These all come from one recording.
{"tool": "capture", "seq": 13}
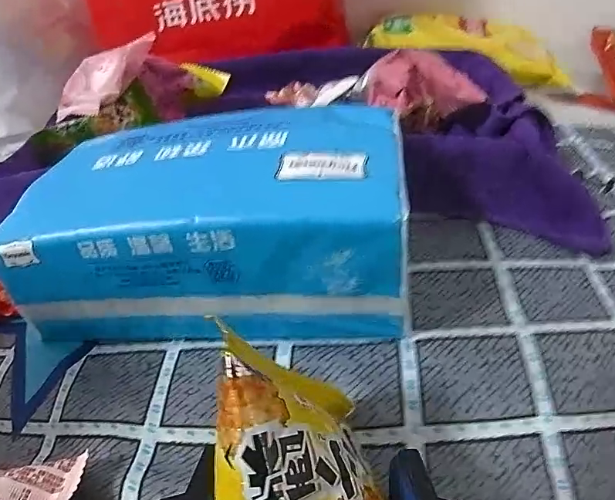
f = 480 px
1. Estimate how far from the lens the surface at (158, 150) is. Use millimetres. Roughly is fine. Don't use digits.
one hundred seventy-five millimetres
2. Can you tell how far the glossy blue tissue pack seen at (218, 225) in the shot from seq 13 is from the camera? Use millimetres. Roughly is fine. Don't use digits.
one hundred thirty-seven millimetres
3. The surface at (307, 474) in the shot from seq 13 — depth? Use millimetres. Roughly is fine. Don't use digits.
eighty-three millimetres
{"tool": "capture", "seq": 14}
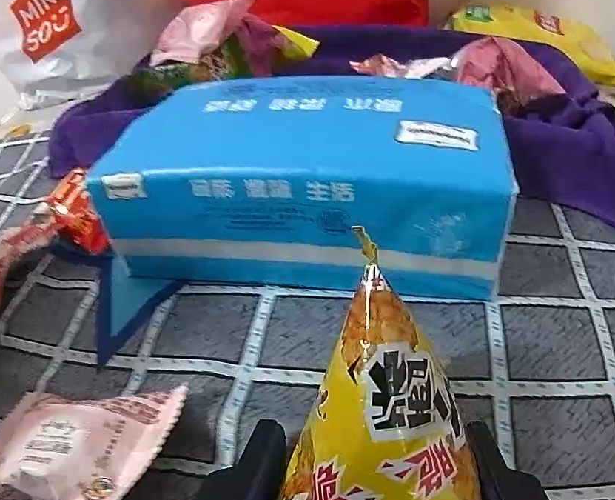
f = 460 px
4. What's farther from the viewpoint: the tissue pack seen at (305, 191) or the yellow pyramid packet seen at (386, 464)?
the tissue pack
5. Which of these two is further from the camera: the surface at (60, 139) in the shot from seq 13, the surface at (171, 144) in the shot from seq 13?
the surface at (60, 139) in the shot from seq 13
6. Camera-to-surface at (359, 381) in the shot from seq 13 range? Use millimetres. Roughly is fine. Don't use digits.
one hundred forty-nine millimetres
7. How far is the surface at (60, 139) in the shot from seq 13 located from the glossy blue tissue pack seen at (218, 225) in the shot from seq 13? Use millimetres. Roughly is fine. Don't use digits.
one hundred seventy-four millimetres
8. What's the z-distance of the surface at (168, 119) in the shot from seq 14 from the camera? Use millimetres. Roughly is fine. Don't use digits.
one hundred eighty millimetres
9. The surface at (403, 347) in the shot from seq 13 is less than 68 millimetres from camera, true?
no
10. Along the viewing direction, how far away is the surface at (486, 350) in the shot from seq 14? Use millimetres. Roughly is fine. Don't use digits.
one hundred forty-four millimetres
